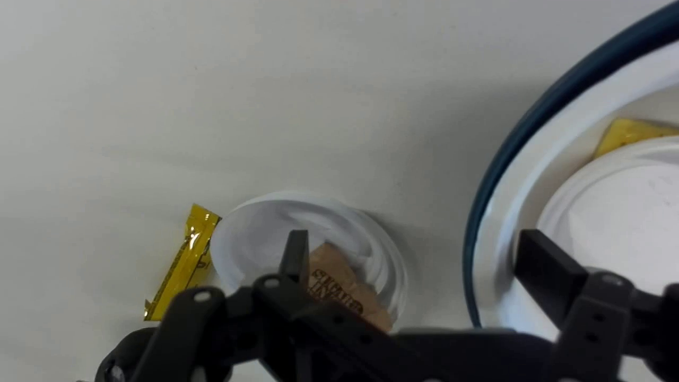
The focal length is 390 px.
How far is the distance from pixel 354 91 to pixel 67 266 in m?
0.279

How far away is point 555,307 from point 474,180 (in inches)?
3.21

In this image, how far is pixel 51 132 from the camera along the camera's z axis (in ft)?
0.886

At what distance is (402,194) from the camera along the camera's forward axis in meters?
0.213

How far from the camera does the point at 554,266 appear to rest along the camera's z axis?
13.2cm

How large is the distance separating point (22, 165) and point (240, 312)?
0.923 ft

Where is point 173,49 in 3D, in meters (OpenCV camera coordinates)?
(-0.096, -0.082, 0.222)

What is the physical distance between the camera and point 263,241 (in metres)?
0.223

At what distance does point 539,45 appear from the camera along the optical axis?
0.172 m

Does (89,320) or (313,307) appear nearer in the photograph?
(313,307)

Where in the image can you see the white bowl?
(503,206)

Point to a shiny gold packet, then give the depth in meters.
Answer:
[186, 266], 0.261 meters

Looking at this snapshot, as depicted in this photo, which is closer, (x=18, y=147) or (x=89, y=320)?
(x=18, y=147)

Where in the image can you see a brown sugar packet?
[345, 280]

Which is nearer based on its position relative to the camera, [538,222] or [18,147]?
[538,222]

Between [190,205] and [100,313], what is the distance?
0.152 meters

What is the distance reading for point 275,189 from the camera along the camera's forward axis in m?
0.235

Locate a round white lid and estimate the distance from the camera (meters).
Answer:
[626,206], 0.171 meters

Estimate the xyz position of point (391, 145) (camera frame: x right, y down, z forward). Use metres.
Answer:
(0.026, -0.025, 0.206)

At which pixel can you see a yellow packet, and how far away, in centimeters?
[626,135], 16.3 centimeters

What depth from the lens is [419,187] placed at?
0.209 metres

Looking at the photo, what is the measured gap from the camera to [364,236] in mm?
207
